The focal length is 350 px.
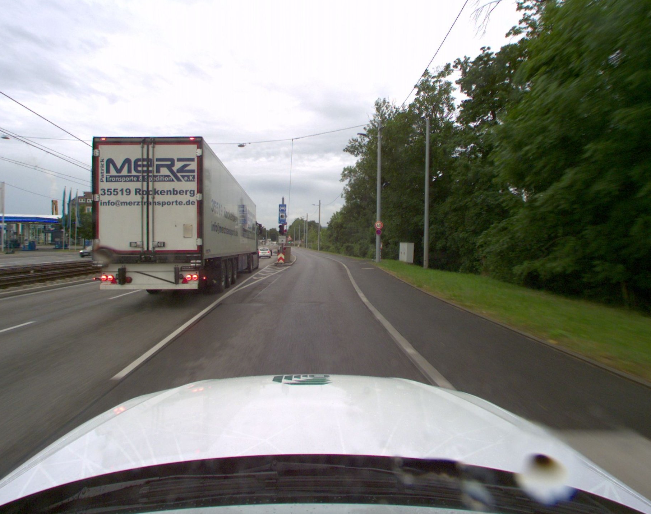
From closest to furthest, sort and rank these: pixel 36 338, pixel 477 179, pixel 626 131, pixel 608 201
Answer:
pixel 36 338
pixel 626 131
pixel 608 201
pixel 477 179

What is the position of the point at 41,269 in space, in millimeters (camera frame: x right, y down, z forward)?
(-15945, 707, 18208)

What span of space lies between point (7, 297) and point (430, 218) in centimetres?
2318

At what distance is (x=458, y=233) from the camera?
25707 millimetres

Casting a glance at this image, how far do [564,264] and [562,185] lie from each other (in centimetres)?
363

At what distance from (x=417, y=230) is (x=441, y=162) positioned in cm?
604

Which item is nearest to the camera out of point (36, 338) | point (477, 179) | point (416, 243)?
point (36, 338)

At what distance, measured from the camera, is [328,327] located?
6598mm

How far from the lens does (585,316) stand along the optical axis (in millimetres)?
7246

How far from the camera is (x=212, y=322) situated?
6.81 metres

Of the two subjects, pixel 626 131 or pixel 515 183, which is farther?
pixel 515 183

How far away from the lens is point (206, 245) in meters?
8.37

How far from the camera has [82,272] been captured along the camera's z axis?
59.5 feet

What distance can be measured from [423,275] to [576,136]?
8528mm

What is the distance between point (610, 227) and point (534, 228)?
304 cm

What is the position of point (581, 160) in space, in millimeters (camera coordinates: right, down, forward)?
(6117, -2302, 8872)

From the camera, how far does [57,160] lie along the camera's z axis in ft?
22.5

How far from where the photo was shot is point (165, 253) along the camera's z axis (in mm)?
7280

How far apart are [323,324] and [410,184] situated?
2562 cm

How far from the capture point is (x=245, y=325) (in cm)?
661

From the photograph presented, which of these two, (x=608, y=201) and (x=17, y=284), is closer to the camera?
(x=608, y=201)

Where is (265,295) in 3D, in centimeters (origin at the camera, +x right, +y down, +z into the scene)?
(-187, 115, 1059)
